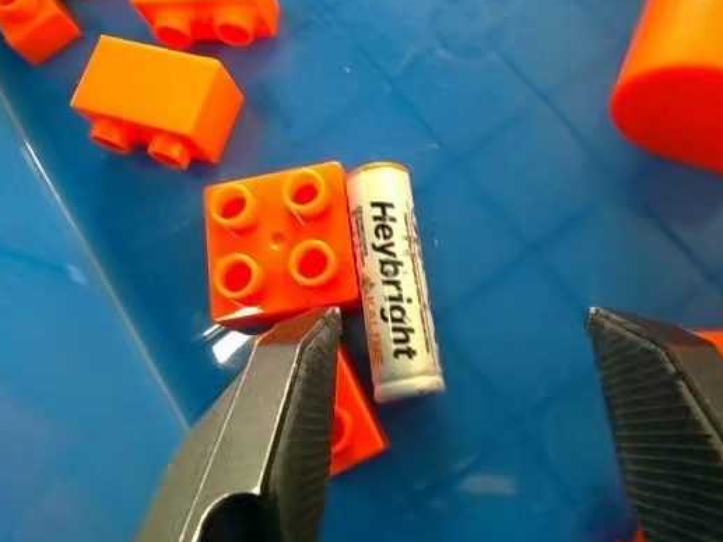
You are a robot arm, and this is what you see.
What's the straight distance from the orange brick near (278, 242) over to the battery near (395, 281)?
(A) 6in
(B) 3in
(C) 1in
(D) 2in

(C) 1in

How far is the orange brick near (278, 242) from where the picture was taken?
(A) 2in
(B) 5in
(C) 10in
(D) 1in

(B) 5in

Range to the battery near (395, 281)?
(A) 9in
(B) 5in

(B) 5in

Which one is more distant from the lens: point (297, 62) or point (488, 351)?
(A) point (488, 351)
(B) point (297, 62)

(B) point (297, 62)

If I'm looking through this camera, how far away is point (150, 63)?
(A) 5in
(B) 9in

(A) 5in

How far is point (304, 55) from where the picture was taken?
(A) 12in
(B) 6in

(B) 6in

Tell me the distance from the camera to point (669, 178).
(A) 29in
(B) 5in
(C) 16in
(D) 9in

(B) 5in

